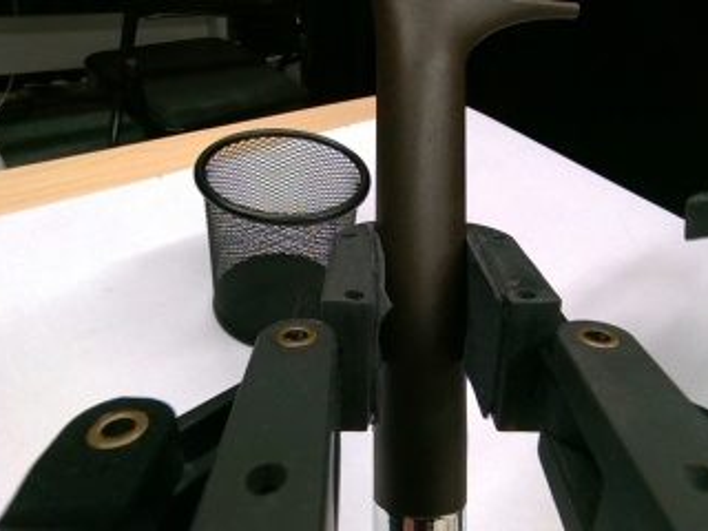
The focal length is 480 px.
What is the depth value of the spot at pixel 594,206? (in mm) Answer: approx. 462mm
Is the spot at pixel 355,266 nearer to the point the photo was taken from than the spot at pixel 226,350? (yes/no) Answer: yes
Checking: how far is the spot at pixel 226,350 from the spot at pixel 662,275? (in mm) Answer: approx. 353mm
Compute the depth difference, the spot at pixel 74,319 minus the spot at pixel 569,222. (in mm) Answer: approx. -142mm
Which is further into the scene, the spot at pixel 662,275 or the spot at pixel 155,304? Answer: the spot at pixel 662,275
